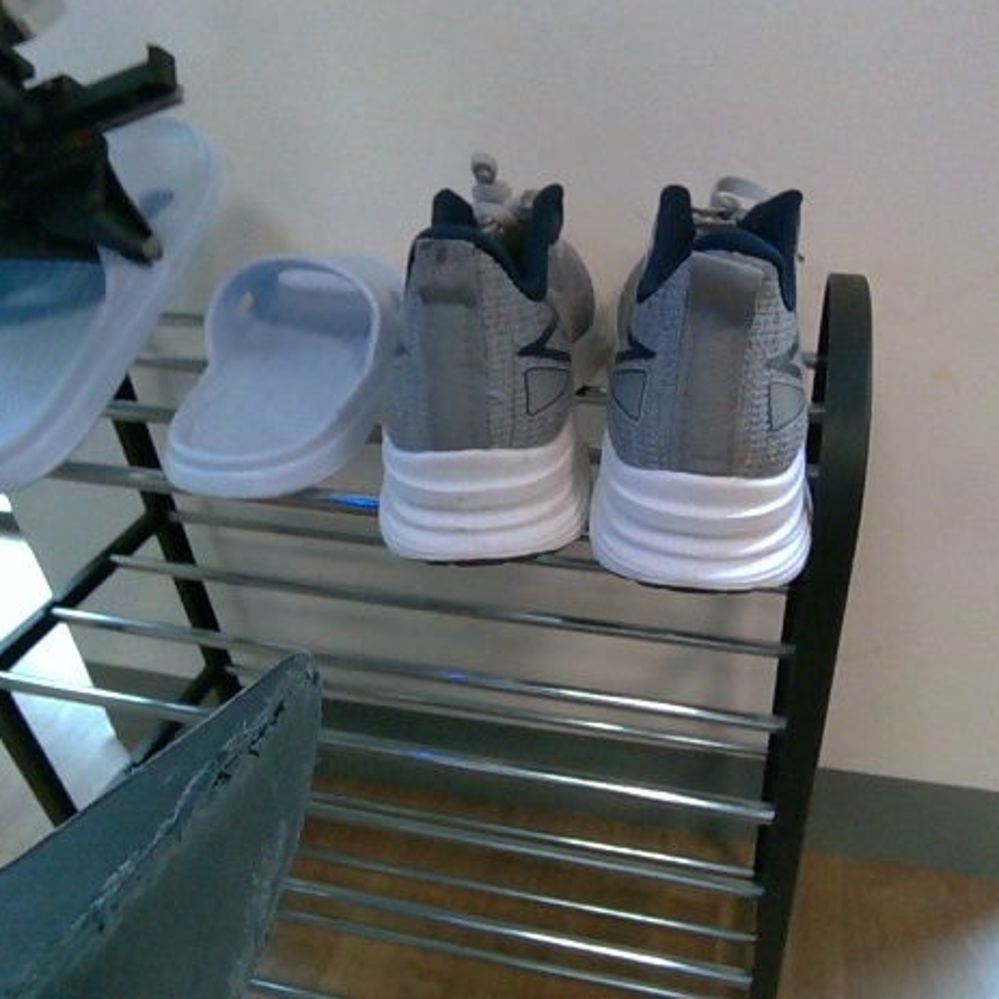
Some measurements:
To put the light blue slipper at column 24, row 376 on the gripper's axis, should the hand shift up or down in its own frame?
down
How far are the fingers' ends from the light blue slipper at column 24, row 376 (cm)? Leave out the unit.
40
